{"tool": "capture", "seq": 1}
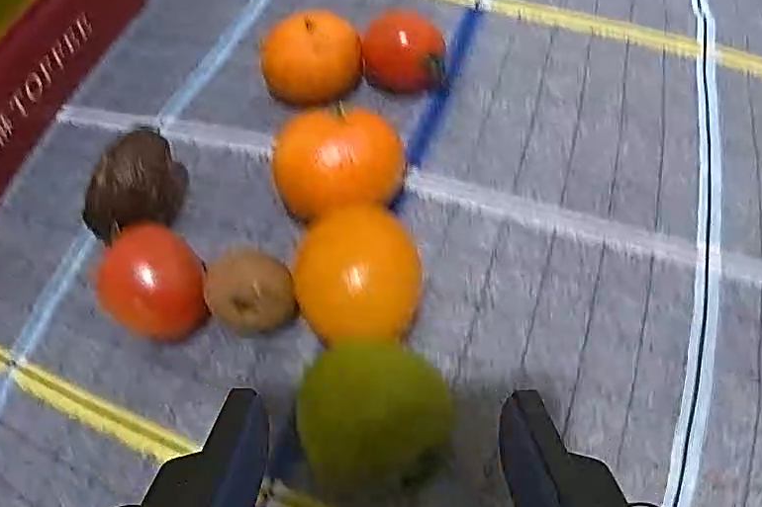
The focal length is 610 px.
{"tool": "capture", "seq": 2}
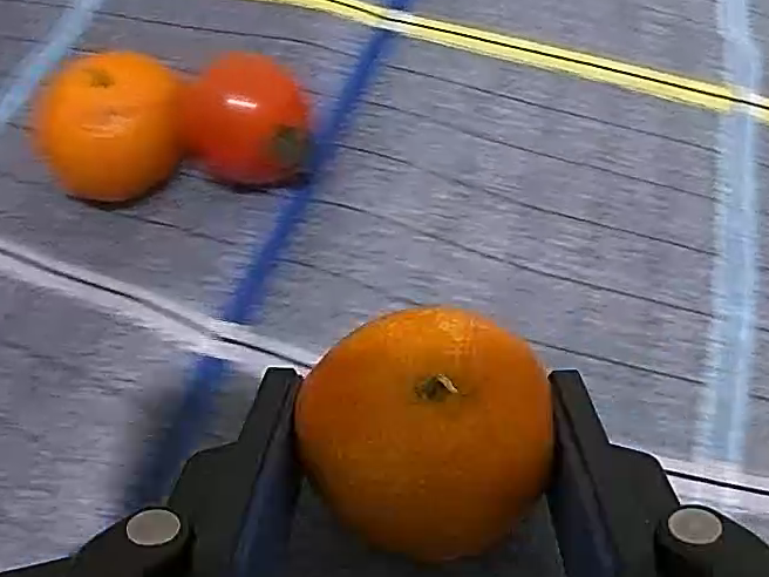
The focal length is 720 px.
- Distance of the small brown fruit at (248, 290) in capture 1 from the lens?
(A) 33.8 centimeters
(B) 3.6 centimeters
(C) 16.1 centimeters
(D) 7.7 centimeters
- (C) 16.1 centimeters
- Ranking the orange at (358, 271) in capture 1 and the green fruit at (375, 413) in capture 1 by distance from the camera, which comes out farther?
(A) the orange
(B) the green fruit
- (A) the orange
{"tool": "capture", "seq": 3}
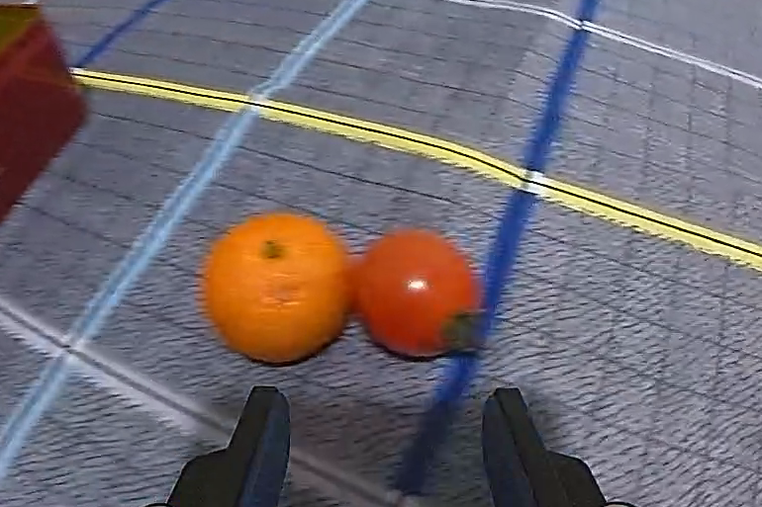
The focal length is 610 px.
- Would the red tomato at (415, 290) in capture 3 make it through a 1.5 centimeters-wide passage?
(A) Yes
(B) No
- (B) No
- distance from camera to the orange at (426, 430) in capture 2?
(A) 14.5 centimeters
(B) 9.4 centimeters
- (B) 9.4 centimeters
